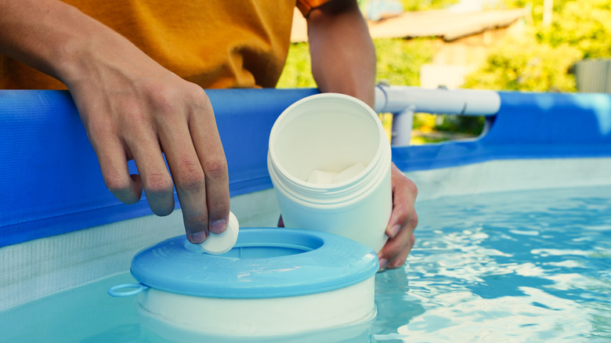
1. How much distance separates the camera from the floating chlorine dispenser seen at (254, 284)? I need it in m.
0.569 metres.
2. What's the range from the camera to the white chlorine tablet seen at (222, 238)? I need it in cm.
60.8 centimetres.
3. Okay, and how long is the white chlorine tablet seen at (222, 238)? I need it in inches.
1.2 inches.
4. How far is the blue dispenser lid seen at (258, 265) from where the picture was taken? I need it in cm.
59.4 centimetres.
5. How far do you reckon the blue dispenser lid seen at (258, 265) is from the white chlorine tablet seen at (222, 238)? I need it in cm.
3.4 centimetres.
